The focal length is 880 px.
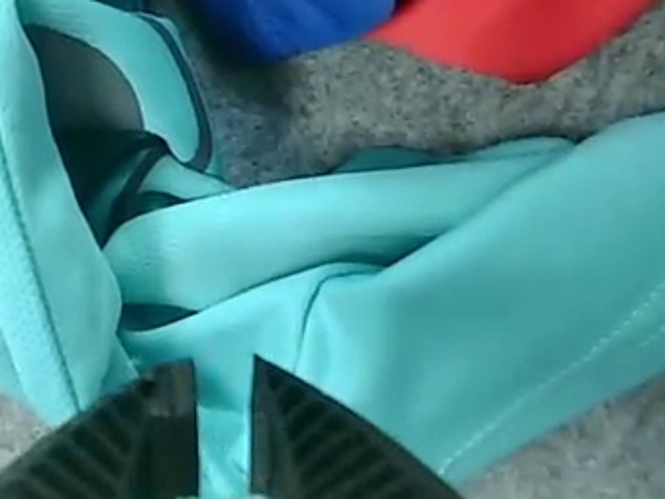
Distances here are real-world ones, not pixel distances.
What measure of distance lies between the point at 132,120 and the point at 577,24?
8.7cm

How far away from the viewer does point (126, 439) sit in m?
0.109

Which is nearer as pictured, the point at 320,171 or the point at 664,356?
the point at 664,356

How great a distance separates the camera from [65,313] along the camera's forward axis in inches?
5.63

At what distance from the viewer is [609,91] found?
0.653 ft

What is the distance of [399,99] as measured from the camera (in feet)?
0.661

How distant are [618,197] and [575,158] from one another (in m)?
0.010

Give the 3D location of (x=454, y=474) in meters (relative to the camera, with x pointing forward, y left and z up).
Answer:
(0.193, -0.026, -0.048)

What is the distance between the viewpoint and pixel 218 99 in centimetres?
20.4

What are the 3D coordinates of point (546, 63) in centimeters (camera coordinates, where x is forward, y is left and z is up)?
(18.3, -4.3, 3.7)

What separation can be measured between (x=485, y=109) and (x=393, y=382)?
0.223 ft

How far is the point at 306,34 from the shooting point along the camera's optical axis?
0.174m

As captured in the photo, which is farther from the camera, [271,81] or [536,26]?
[271,81]

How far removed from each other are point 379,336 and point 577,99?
74 millimetres

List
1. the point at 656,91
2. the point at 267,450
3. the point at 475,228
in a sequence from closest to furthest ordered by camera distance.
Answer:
the point at 267,450, the point at 475,228, the point at 656,91

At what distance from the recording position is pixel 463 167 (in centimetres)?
17.2

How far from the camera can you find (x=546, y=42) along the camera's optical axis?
0.175 m

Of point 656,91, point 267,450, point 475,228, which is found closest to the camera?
point 267,450

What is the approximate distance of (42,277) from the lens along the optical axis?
0.455 feet

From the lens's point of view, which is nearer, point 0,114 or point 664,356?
point 0,114

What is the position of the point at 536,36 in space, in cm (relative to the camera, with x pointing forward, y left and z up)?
(17.3, -3.8, 4.0)

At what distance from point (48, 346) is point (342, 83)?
3.72 inches

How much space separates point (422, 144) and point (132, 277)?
0.074m
